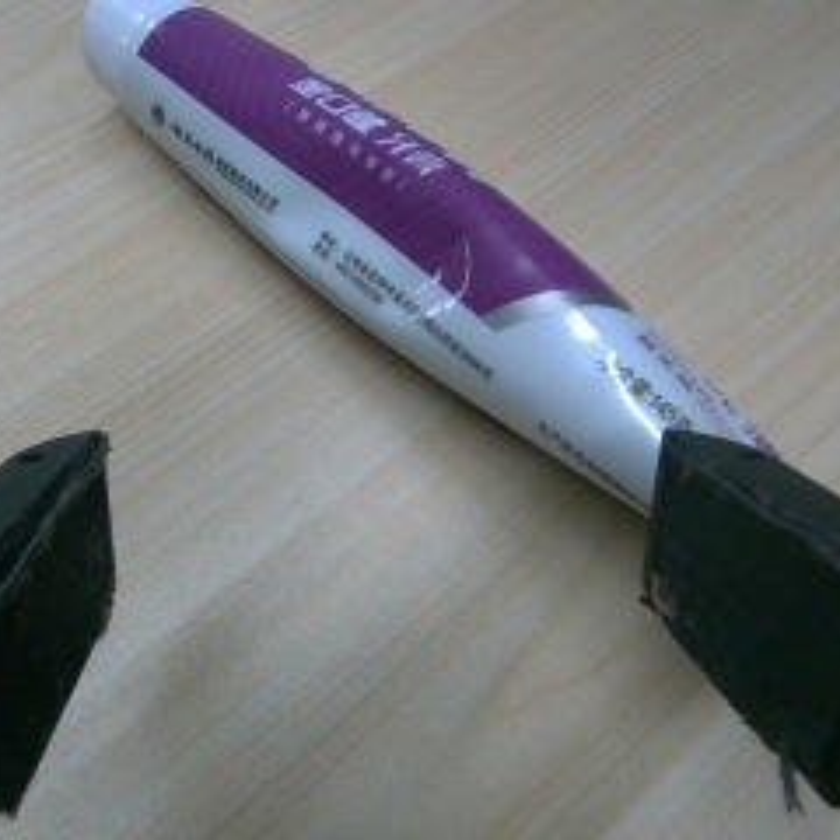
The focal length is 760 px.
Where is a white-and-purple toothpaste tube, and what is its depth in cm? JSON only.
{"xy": [407, 239], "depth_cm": 13.9}
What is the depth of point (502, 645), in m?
0.124
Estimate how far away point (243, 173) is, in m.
0.155
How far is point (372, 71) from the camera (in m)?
0.196
